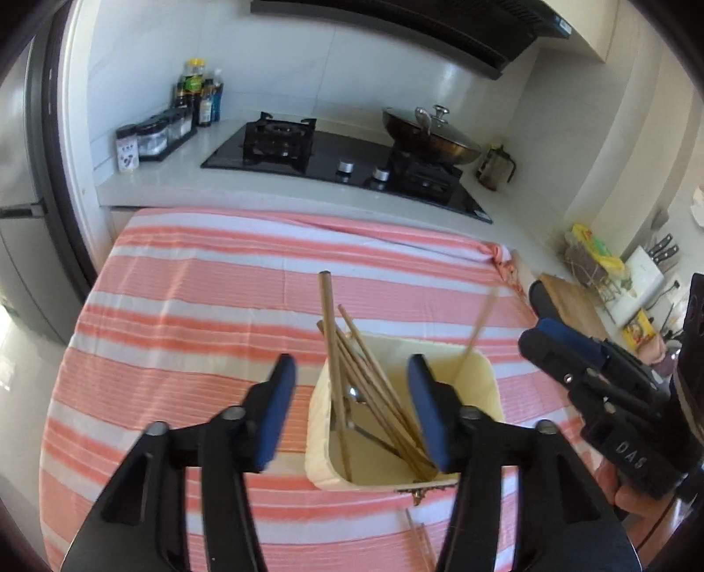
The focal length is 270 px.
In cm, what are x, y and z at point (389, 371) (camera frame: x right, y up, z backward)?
(3.7, -7.6, -25.0)

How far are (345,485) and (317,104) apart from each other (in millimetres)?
1051

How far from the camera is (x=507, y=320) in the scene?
485 mm

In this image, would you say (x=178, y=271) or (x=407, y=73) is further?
(x=407, y=73)

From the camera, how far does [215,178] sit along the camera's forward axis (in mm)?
469

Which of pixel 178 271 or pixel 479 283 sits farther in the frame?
pixel 479 283

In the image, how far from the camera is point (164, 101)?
1.724 feet

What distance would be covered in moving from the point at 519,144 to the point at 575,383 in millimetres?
1103

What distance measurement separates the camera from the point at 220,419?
0.242ft

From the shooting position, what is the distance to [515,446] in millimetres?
64

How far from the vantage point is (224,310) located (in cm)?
34.2

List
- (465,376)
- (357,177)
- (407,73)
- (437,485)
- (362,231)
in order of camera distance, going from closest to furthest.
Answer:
(437,485) → (465,376) → (362,231) → (357,177) → (407,73)

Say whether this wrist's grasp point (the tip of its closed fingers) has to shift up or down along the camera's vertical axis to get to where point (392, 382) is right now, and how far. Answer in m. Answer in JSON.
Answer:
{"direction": "down", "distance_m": 0.055}

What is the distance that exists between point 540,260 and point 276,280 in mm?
682

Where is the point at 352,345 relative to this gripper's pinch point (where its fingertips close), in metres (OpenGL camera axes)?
(0.002, -0.009, -0.088)

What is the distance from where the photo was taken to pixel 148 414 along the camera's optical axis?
21.8 centimetres

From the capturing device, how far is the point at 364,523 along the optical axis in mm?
207

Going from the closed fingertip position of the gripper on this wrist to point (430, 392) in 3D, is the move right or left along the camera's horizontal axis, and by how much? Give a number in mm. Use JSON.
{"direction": "right", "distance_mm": 30}

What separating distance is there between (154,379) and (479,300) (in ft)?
1.832

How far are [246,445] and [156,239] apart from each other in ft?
1.546

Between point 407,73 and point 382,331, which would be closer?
point 382,331

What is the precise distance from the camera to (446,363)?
0.251 metres

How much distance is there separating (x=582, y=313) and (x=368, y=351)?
23.44 inches

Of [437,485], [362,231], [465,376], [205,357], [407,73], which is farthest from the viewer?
[407,73]

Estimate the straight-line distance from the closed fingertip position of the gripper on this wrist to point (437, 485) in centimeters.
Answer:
12.7

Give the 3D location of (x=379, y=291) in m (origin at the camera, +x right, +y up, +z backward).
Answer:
(0.048, 0.000, -0.443)

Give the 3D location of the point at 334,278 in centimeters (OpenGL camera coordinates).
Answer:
(-2.5, 2.0, -43.5)
